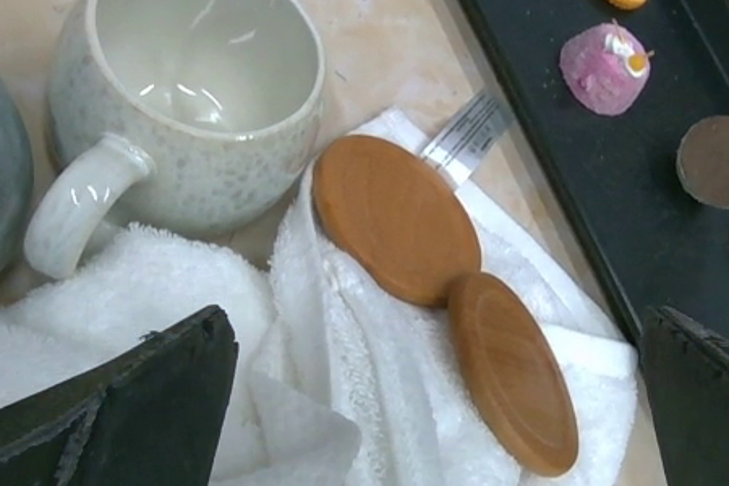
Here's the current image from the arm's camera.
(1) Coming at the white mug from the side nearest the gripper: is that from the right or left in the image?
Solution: right
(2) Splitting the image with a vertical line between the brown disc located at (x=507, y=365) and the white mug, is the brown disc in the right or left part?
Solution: right
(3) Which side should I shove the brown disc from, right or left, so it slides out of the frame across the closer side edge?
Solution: left
